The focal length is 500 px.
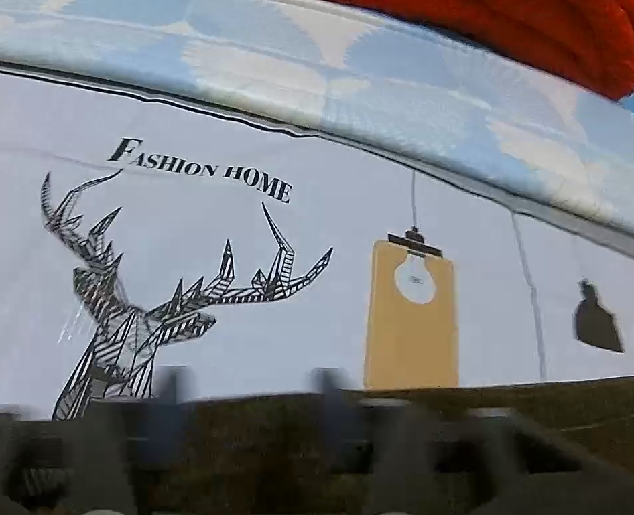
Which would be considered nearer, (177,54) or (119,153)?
(119,153)

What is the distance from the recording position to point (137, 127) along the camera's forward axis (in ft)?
1.103

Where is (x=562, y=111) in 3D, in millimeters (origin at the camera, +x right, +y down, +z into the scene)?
(303, -175, 537)

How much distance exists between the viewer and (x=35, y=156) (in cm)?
29.3

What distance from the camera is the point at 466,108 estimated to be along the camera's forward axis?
47.1 centimetres

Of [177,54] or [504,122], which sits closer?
[177,54]

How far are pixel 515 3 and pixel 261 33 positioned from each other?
32.4 centimetres

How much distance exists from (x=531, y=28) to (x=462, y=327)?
0.461m

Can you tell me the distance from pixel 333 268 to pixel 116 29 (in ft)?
1.030

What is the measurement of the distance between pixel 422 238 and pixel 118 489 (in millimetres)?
302

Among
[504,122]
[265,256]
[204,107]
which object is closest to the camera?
[265,256]

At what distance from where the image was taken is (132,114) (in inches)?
13.55

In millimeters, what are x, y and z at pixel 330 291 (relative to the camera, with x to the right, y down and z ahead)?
(8, 20, 293)

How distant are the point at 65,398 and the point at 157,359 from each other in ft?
0.167

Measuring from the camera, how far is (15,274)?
9.34 inches

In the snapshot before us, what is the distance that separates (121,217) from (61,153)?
74 millimetres

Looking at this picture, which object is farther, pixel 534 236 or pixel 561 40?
pixel 561 40

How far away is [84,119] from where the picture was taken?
1.072 ft

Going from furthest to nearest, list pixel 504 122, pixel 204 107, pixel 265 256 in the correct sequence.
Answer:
pixel 504 122, pixel 204 107, pixel 265 256

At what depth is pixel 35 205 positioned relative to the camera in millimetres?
269

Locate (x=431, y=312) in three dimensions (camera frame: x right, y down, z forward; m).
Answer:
(0.072, 0.034, 0.306)

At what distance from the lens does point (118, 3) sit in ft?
1.471

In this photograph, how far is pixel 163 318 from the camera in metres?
0.251
